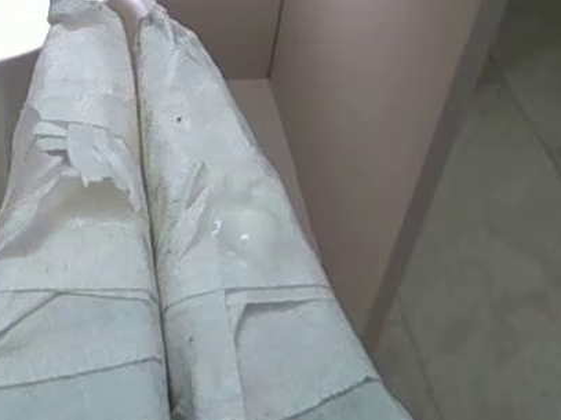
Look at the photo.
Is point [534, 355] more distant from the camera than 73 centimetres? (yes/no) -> Yes
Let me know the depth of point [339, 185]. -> Close to 77.1 centimetres.
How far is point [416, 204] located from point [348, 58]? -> 15.2 centimetres or so.
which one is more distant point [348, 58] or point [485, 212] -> Point [485, 212] sits farther back.
